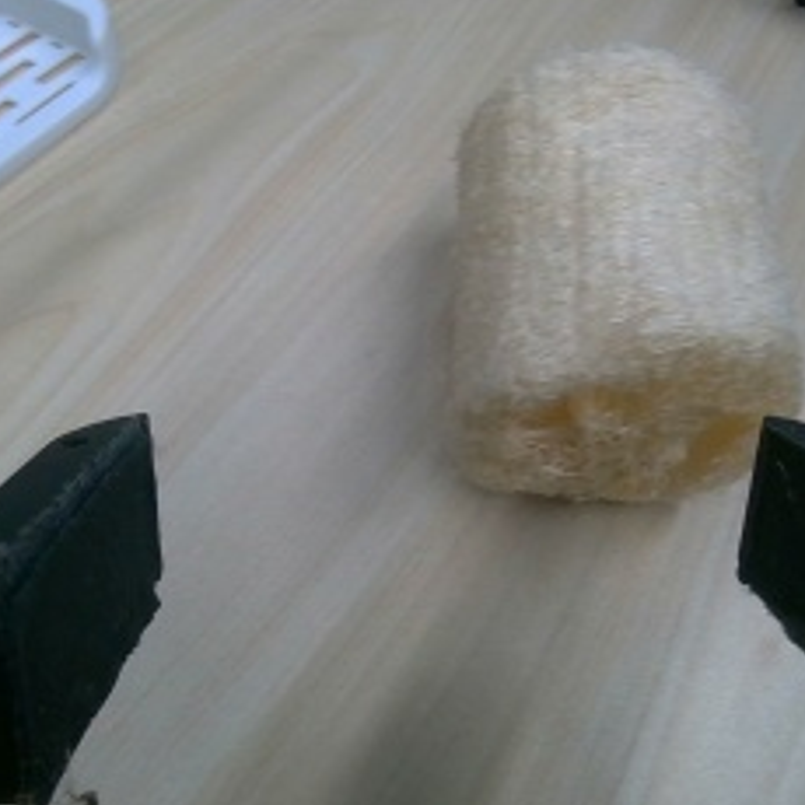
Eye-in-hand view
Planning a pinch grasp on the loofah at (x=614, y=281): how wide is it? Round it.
5 cm
